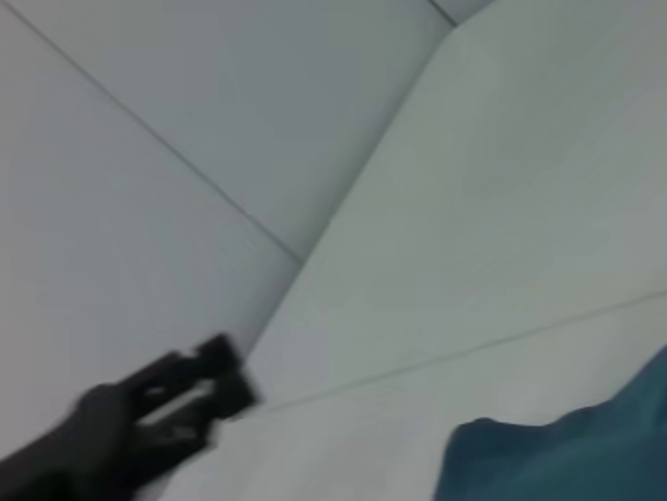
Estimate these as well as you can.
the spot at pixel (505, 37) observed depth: 107.7 centimetres
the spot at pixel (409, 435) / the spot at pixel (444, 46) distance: 69.2 centimetres
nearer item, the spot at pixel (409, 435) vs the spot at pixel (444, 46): The spot at pixel (409, 435)
